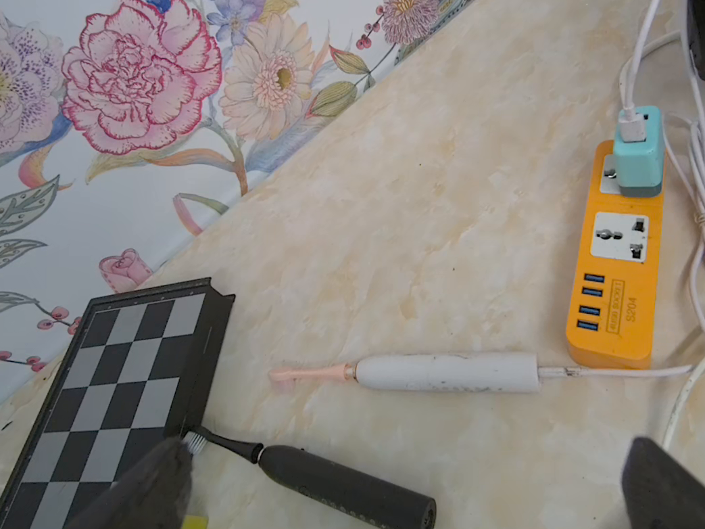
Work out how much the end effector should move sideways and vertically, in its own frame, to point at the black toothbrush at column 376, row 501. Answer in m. left by 0.02 m; down by 0.19 m
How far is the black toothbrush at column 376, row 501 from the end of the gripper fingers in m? about 0.23 m
